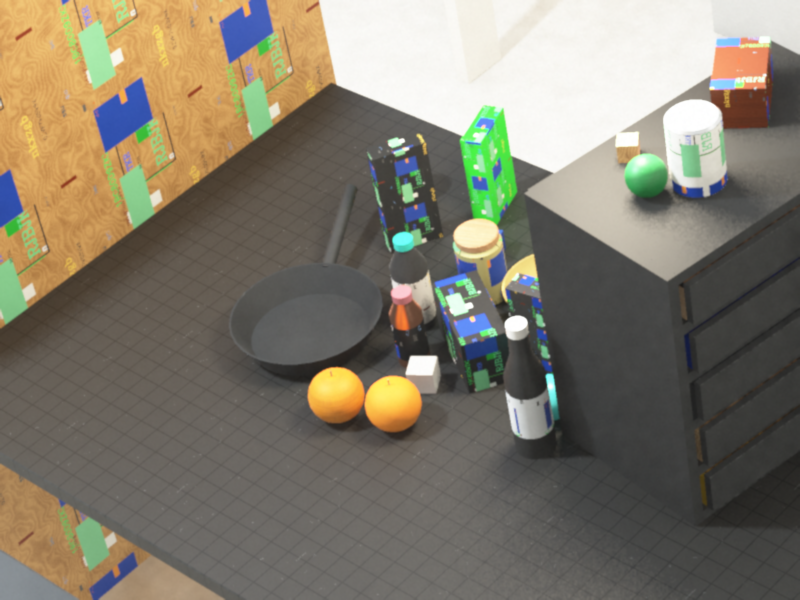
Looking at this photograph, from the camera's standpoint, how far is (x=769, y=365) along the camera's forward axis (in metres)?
3.27

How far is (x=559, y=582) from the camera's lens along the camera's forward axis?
330.3 centimetres

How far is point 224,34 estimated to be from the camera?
407.0cm

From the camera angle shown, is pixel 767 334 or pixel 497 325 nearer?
pixel 767 334

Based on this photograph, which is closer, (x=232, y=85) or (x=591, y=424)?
(x=591, y=424)

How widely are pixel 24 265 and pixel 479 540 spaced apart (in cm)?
96.6

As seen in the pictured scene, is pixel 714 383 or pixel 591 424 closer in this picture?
pixel 714 383

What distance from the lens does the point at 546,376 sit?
11.268 ft

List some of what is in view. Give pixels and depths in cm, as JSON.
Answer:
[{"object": "jar", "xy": [481, 254], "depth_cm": 370.1}, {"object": "can", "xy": [695, 149], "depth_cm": 313.1}]

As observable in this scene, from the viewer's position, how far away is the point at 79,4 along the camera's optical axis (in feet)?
12.49

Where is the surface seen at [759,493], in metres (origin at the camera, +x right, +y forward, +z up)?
(0.496, 3.372, -0.267)

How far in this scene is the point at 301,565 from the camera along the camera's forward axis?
3.40m

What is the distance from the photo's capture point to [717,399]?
3.23m

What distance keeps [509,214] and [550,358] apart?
551 mm

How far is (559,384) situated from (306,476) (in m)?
0.40

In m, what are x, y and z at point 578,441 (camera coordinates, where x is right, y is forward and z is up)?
(0.255, 3.499, -0.203)

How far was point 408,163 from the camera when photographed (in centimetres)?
381.7

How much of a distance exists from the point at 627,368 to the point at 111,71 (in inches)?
43.16
